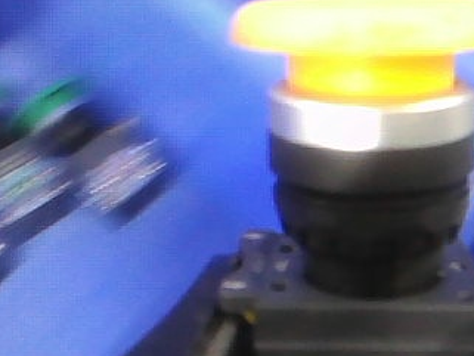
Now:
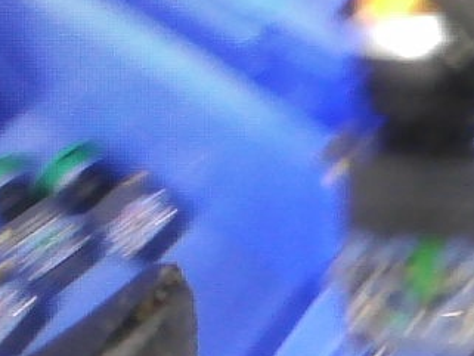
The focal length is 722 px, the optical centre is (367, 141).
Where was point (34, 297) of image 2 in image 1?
[0, 246]
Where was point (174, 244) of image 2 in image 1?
[158, 199]
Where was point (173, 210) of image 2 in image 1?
[162, 163]
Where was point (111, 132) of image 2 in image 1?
[102, 75]
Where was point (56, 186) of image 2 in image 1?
[38, 126]
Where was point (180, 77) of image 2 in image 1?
[196, 23]
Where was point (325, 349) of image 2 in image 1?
hidden
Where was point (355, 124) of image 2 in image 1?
moved
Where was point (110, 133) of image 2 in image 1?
[100, 77]
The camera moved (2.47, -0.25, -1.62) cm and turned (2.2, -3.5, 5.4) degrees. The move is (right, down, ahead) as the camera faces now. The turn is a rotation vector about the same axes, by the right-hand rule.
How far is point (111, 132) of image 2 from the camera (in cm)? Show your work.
In image 1: (102, 75)
Lens distortion: small
With the camera's turn undone = (102, 75) rotated by (-2.2, 3.5, -5.4) degrees = (148, 126)
Disparity in x = 148 - 111 = 37 px
Pixels from centre = 148 - 367 = -219 px
Depth = (focal length · move right - pixels from centre · move ahead) / disparity = (722 · 2.47 - (-219) · (-1.62)) / 37 = (1783.34 - 354.78) / 37 = 1428.56 / 37 = 38.6 cm
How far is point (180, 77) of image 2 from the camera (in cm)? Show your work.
In image 1: (196, 23)
Lens distortion: small
With the camera's turn undone = (196, 23) rotated by (-2.2, 3.5, -5.4) degrees = (234, 67)
Disparity in x = 234 - 180 = 54 px
Pixels from centre = 234 - 367 = -133 px
Depth = (focal length · move right - pixels from centre · move ahead) / disparity = (722 · 2.47 - (-133) · (-1.62)) / 54 = (1783.34 - 215.46) / 54 = 1567.88 / 54 = 29.0 cm
